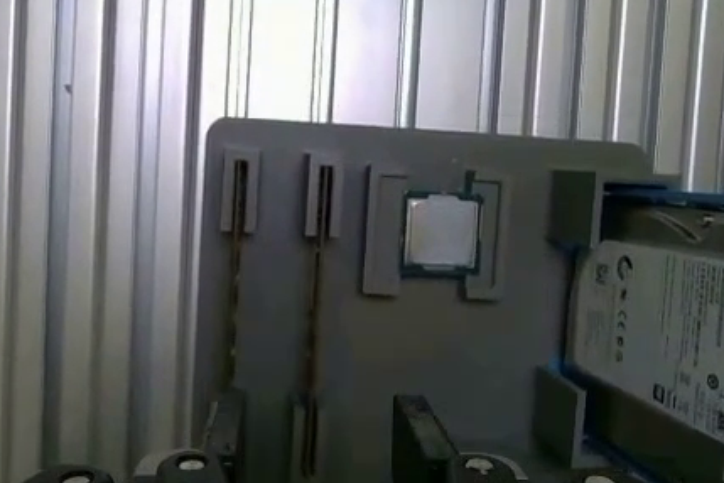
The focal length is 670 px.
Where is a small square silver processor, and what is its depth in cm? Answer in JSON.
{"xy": [443, 220], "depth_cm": 29.4}
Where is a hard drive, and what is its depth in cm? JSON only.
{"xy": [689, 313], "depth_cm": 22.8}
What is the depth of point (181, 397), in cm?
31.1
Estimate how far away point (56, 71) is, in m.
0.302
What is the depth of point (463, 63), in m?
0.310
